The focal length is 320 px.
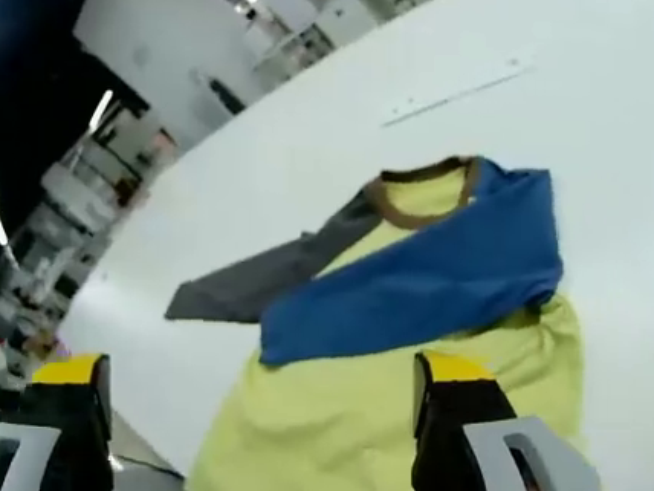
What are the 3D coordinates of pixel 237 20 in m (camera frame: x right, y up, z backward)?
(-0.828, 2.340, -2.703)

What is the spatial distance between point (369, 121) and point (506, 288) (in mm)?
424

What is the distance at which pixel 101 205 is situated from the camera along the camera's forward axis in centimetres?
465.3

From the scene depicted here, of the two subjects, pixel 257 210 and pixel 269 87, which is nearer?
pixel 257 210

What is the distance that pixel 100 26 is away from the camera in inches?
84.66

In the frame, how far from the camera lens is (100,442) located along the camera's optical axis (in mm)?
61

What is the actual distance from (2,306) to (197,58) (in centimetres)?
545.8

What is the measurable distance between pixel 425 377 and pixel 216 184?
2.936 ft

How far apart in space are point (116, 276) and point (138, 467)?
0.88 m

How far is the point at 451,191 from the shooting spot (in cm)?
33.6

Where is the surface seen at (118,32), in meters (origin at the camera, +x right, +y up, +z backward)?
(-1.989, 2.134, -2.226)

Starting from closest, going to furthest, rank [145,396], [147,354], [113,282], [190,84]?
[145,396] → [147,354] → [113,282] → [190,84]

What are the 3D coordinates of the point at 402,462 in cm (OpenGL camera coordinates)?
(6.5, -16.1, -20.0)

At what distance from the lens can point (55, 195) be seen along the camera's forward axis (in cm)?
403.3

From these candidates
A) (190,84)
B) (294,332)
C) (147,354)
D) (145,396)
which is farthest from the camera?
(190,84)

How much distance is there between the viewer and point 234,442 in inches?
11.26

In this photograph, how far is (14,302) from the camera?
364.2cm

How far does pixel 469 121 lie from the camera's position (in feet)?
1.27

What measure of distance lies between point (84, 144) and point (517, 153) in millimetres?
6203

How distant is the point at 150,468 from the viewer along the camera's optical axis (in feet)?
1.03

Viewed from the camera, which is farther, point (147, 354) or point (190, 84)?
point (190, 84)

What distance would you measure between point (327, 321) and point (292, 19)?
2478mm

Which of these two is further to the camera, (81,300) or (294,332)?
(81,300)
